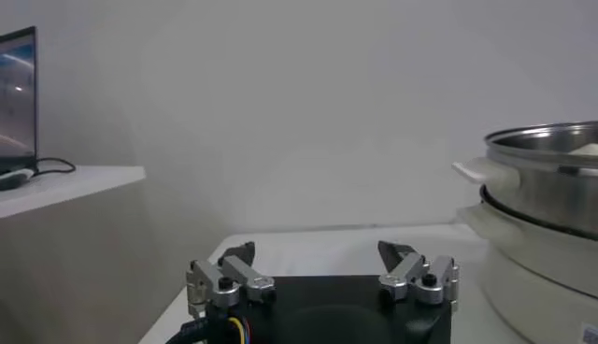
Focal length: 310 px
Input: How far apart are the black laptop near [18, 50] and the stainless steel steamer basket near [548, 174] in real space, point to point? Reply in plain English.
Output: The actual distance between the black laptop near [18, 50] and the stainless steel steamer basket near [548, 174] is close to 0.837 m.
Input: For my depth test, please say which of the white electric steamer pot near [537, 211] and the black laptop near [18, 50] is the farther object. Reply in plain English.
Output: Between the black laptop near [18, 50] and the white electric steamer pot near [537, 211], the one that lies farther from the camera is the black laptop.
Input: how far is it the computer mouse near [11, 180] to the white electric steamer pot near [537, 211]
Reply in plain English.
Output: The distance from the computer mouse near [11, 180] to the white electric steamer pot near [537, 211] is 0.643 m.
